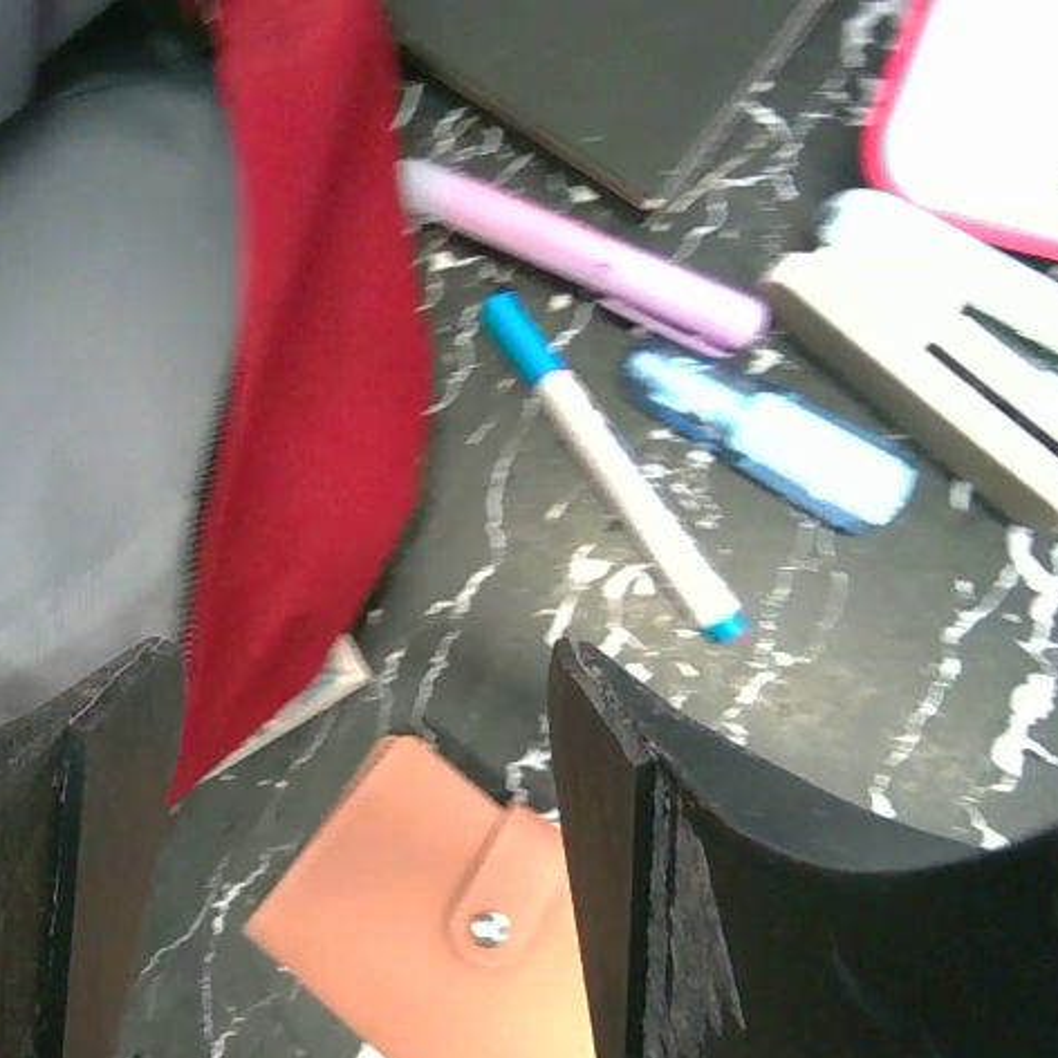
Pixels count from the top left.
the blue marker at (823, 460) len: 86 mm
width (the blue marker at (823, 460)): 25 mm
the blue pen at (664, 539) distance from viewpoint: 282 mm
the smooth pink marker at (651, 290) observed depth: 277 mm
